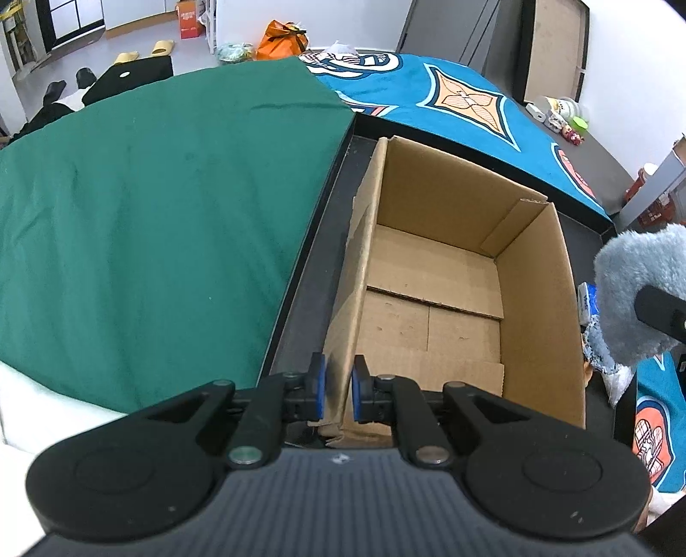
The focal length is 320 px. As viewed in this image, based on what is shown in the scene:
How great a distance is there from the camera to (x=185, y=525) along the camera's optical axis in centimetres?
3.7

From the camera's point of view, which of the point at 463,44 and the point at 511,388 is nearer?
the point at 511,388

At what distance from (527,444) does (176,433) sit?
0.08m

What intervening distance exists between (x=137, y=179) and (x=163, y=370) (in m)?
0.21

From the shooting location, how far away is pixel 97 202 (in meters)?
0.27

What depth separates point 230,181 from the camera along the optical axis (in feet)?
0.98

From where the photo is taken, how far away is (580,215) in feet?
1.13

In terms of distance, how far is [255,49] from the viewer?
101.1cm

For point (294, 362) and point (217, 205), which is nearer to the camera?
point (294, 362)

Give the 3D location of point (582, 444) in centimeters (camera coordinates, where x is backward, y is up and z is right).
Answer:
(-5.1, -3.7, 5.7)

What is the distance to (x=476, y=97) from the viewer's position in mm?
469

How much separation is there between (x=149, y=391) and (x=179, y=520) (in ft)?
0.66

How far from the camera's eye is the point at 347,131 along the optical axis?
12.19 inches

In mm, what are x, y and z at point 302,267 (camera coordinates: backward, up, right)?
(-251, 14, -29)

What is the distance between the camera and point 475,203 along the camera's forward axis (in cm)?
23.0

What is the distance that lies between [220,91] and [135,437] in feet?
1.50

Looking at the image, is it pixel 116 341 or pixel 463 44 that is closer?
pixel 116 341
